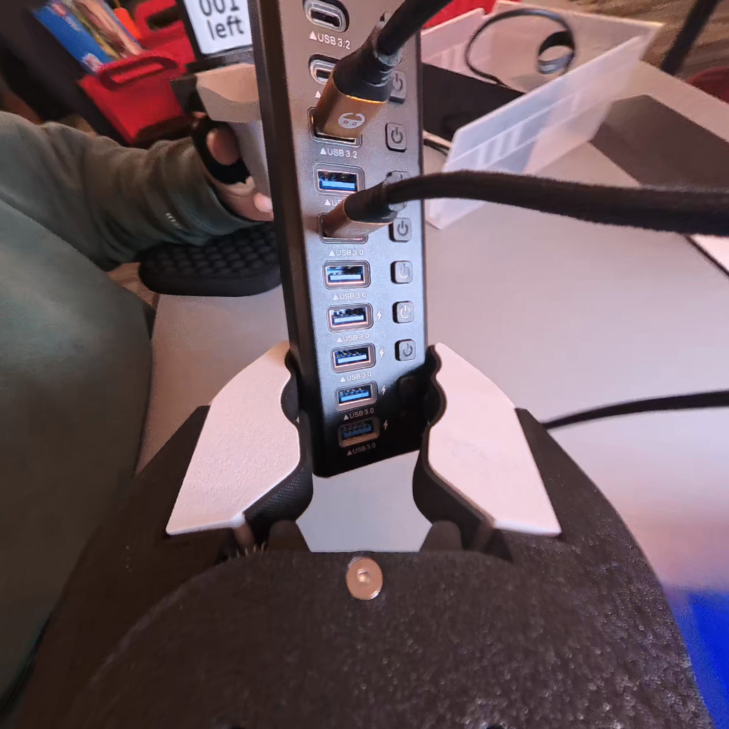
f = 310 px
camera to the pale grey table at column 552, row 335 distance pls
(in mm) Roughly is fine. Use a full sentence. The z-distance from the camera to the pale grey table at column 552, row 335 is 264 mm.
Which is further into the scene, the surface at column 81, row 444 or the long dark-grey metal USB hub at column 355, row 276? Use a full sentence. In this photo, of the surface at column 81, row 444 and the long dark-grey metal USB hub at column 355, row 276, the more distant one is the surface at column 81, row 444.
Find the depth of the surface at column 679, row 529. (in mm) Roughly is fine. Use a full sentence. Relative to the camera, the surface at column 679, row 529 sits at a depth of 187 mm.
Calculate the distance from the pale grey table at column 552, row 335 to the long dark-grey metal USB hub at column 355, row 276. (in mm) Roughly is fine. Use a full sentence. Measured point to point, the pale grey table at column 552, row 335 and the long dark-grey metal USB hub at column 355, row 276 are 233 mm apart.
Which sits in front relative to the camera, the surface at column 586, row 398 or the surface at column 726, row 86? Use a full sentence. Out of the surface at column 586, row 398 and the surface at column 726, row 86, closest to the camera is the surface at column 586, row 398.
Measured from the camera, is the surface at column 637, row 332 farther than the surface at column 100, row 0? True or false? False.
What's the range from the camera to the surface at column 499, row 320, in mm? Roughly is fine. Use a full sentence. The surface at column 499, row 320 sits 277 mm from the camera.
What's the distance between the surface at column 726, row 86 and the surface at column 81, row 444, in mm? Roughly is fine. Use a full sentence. As the crow flies, the surface at column 726, row 86 to the surface at column 81, row 444 is 2524 mm.
